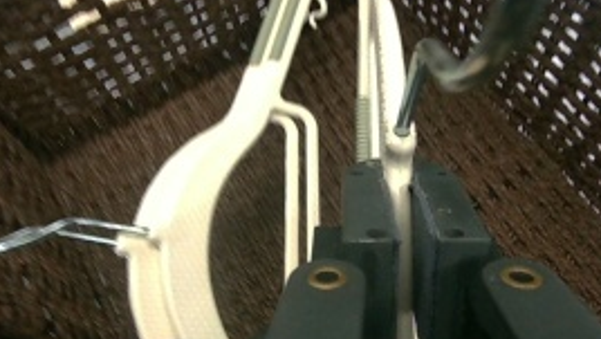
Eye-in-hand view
From the camera's point of view, is the point at <530, 122> more than 400 mm away? Write 1 for yes and 0 for no.

0

From the camera's point of view, is the point at <32, 72> more than 650 mm away? Write 1 for yes and 0 for no.

0

From the camera's point of view, is the point at <81, 16> more than 500 mm away? Write 1 for yes and 0 for no.

0

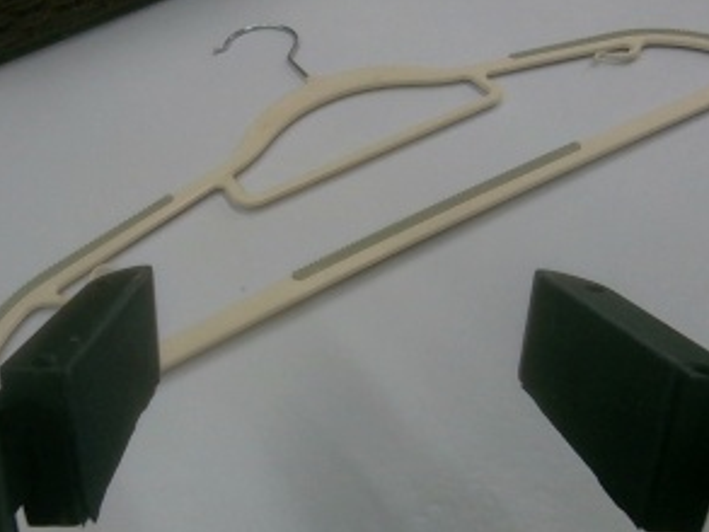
From the camera's point of view, is the point at <32, 182> more than 500 mm away? Write 1 for yes and 0 for no.

0

From the camera's point of view, is the point at <664, 180> more than 120 mm away? Write 1 for yes and 0 for no.

1

From the camera's point of view, is the point at <315, 3> more than 800 mm away? Write 1 for yes and 0 for no.

0

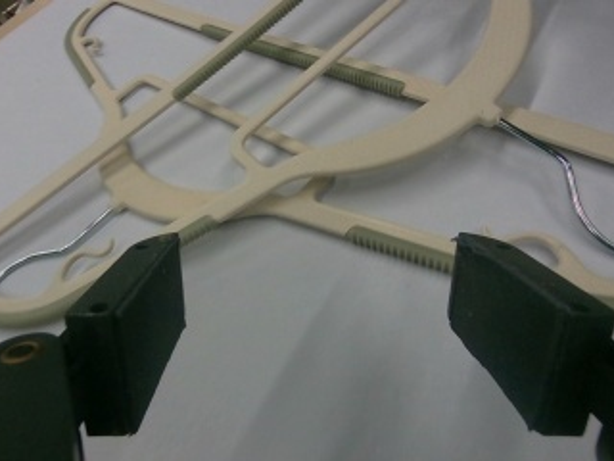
From the camera's point of view, is the point at <50, 367> more than 30 mm away? Write 1 for yes and 0 for no.

1

From the camera's point of view, is the point at <116, 120> more than 170 mm away? Write 1 for yes and 0 for no.

1

From the camera's point of view, is the point at <62, 31> more than 560 mm away? Write 1 for yes and 0 for no.

0

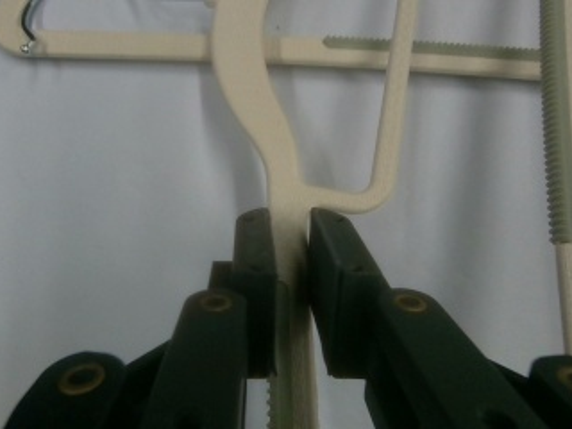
From the camera's point of view, is the point at <442, 410> more than 20 mm away? Write 1 for yes and 0 for no.

1

From the camera's point of view, is the point at <154, 215> more than 300 mm away? Write 1 for yes and 0 for no.

0

From the camera's point of view, is the point at <413, 310> more than 120 mm away? Write 1 for yes and 0 for no.

0

